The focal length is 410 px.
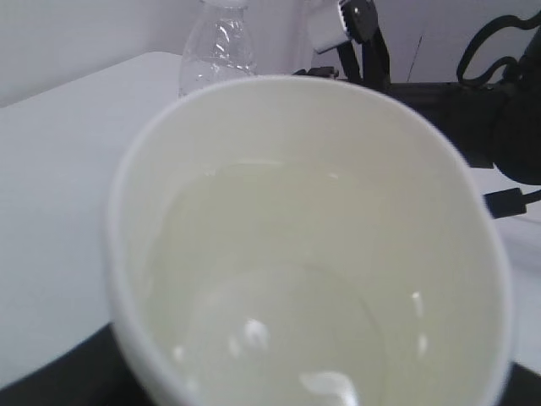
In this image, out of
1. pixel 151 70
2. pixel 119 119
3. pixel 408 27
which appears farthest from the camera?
pixel 408 27

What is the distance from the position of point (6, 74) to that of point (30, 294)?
1.057 feet

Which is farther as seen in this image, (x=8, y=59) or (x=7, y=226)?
(x=8, y=59)

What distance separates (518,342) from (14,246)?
33.7cm

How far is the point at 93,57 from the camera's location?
0.580 m

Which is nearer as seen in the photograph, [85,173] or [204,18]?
[204,18]

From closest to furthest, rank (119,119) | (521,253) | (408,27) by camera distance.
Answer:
(521,253)
(119,119)
(408,27)

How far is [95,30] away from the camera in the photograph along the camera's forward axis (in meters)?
0.571

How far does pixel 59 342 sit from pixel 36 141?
0.239 m

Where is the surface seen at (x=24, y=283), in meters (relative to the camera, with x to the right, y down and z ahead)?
(-0.153, 0.059, 0.261)

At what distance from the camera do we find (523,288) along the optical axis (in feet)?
1.017

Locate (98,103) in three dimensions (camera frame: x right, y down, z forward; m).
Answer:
(-0.198, -0.099, 0.483)

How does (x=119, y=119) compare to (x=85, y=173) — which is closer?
(x=85, y=173)

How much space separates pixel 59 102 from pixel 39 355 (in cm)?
33.4

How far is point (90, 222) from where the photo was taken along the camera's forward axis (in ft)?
1.027

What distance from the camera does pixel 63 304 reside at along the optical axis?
25.1cm

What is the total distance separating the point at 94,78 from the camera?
0.547 metres

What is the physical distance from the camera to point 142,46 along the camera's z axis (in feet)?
2.192

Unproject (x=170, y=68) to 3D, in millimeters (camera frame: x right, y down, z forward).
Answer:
(-147, -178, 613)

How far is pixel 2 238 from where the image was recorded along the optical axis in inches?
11.43

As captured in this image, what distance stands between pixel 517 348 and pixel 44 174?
378 millimetres

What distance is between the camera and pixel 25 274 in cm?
26.6

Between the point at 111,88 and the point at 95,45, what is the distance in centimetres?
9.9
